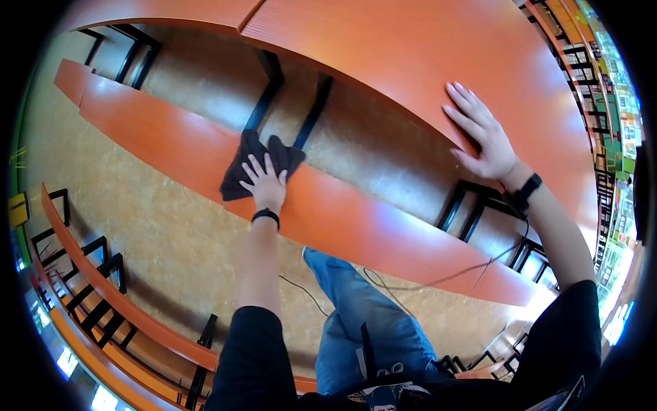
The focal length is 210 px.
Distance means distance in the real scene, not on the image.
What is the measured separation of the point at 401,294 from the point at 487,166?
1183mm

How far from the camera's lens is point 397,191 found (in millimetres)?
1051

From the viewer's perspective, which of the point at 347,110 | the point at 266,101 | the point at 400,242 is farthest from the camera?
the point at 347,110

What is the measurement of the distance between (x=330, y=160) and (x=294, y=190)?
0.43 m

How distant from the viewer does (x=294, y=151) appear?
0.61 m

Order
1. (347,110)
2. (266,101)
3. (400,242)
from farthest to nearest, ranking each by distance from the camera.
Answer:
(347,110)
(266,101)
(400,242)

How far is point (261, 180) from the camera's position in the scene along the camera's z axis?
1.876 feet

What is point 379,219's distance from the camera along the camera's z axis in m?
0.66

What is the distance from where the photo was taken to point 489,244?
4.003 feet

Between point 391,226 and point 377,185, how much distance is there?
40.0cm

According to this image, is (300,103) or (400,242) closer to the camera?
(400,242)

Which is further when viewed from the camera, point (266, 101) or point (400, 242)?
point (266, 101)

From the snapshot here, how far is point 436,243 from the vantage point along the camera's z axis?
70.5cm

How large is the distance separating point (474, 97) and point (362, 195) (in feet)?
1.45

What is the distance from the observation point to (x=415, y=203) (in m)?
1.07

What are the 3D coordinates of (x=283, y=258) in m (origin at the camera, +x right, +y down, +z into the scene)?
(-0.245, 0.336, 1.058)

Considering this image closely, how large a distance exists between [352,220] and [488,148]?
467mm

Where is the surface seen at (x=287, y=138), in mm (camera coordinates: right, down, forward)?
(-198, -260, 943)

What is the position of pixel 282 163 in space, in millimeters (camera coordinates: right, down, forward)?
(-139, -87, 593)

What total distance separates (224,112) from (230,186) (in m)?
0.47

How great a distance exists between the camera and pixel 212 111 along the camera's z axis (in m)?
0.82

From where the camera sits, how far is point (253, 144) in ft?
1.91
